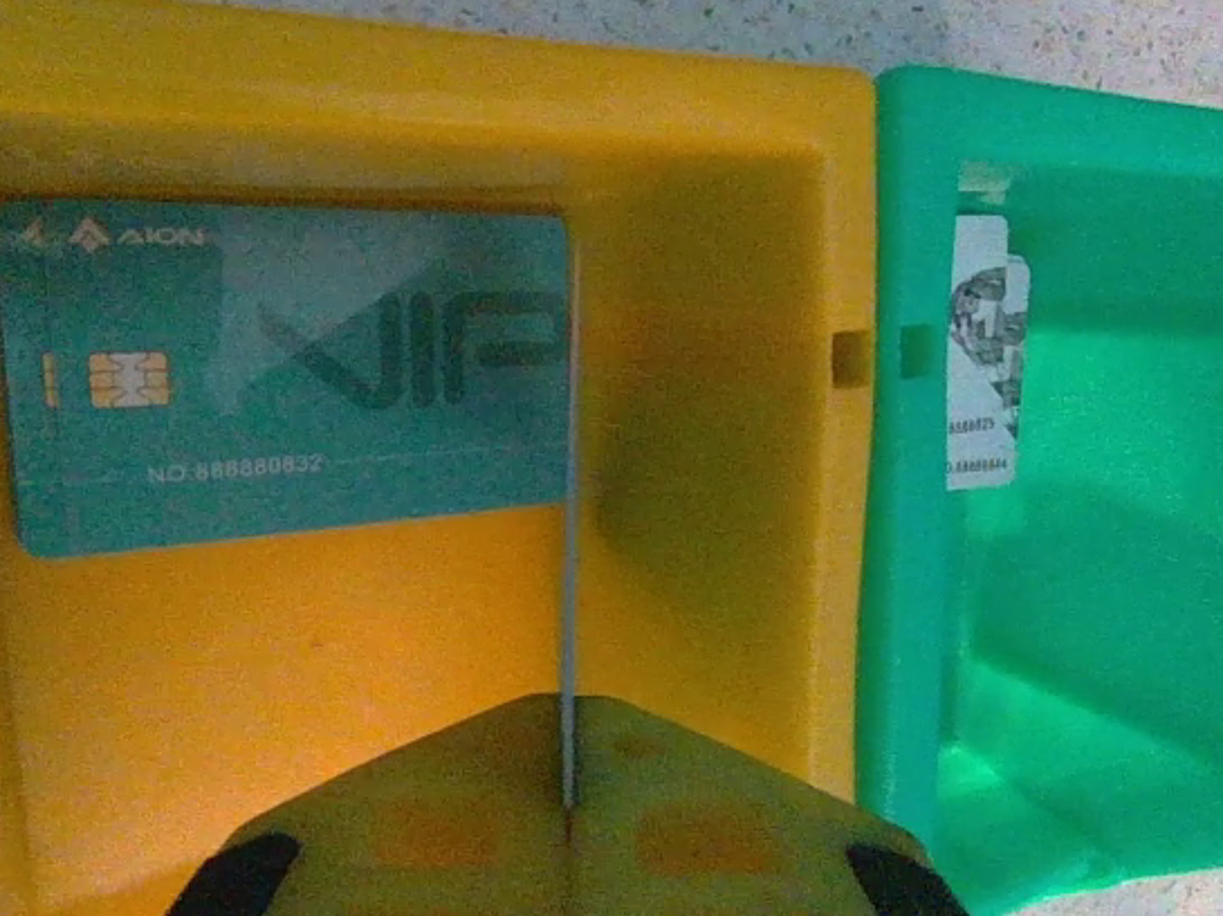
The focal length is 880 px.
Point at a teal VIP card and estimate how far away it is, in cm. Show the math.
Location: (225, 371)
Edge pixels: (5, 378), (566, 378)
Span in the image = 566 - 5 = 561 px
Real span ≈ 9.1 cm
Depth = focal length · real span / span in the image = 880 · 9.1 / 561 = 14.3 cm
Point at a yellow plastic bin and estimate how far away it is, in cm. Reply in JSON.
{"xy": [124, 706], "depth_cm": 14.8}
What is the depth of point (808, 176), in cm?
10.3
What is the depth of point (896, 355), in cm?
10.9
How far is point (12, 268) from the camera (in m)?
0.126
